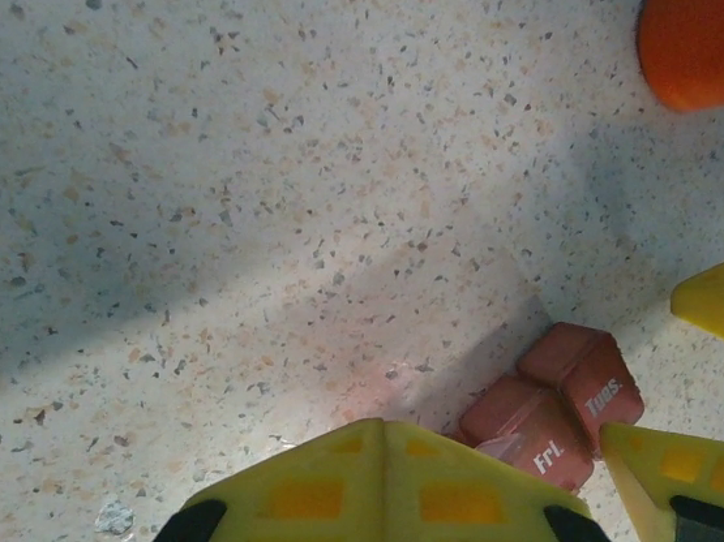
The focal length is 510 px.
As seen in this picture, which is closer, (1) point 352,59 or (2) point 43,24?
(2) point 43,24

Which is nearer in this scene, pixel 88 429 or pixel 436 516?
pixel 436 516

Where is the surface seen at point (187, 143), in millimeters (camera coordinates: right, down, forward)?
(-44, -32, 127)

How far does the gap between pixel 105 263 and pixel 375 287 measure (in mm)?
72

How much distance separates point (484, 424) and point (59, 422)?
0.117 m

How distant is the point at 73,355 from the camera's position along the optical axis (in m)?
0.122

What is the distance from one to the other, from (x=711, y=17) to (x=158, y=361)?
20.1cm

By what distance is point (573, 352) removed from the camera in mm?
161

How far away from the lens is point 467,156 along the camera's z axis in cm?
16.1

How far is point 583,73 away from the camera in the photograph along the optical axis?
0.585 feet

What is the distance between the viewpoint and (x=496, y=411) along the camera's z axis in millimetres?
160

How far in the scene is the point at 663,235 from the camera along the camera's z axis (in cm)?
20.3

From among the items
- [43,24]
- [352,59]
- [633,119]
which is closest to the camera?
[43,24]

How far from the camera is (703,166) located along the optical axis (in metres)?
0.210

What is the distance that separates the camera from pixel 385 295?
0.154 meters

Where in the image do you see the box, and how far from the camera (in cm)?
(551, 407), 15.6 cm

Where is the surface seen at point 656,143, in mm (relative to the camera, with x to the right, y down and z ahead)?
(118, -51, 197)

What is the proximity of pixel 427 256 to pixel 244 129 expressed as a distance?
2.59 inches
